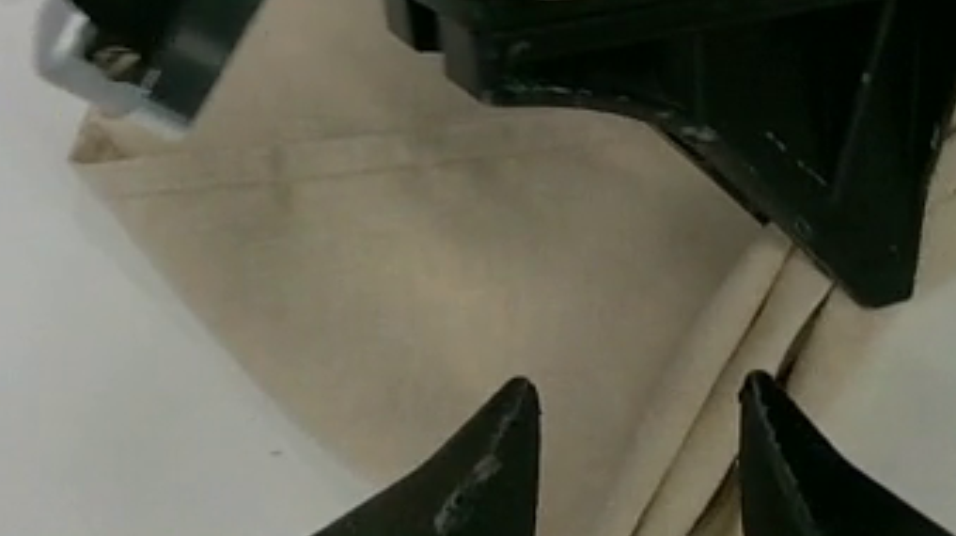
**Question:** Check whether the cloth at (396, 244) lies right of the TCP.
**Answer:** no

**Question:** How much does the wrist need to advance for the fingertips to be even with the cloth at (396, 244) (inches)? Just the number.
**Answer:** 4.3

